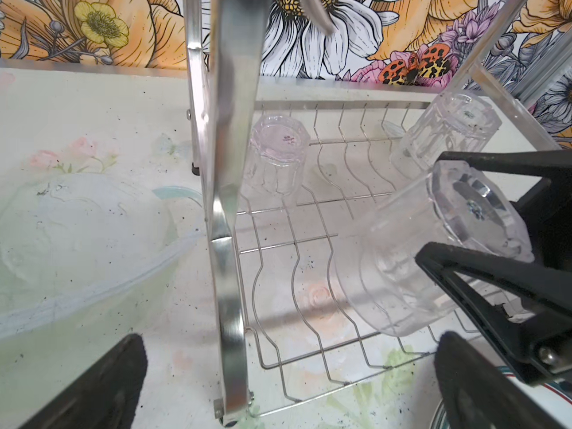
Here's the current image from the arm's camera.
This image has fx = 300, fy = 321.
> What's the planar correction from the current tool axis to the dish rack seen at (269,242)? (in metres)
Left: 0.022 m, down: 0.112 m
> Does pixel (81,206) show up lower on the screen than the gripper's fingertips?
No
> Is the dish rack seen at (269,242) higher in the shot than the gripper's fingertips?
Yes
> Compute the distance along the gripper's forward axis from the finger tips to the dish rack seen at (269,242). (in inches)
Around 7.9 in
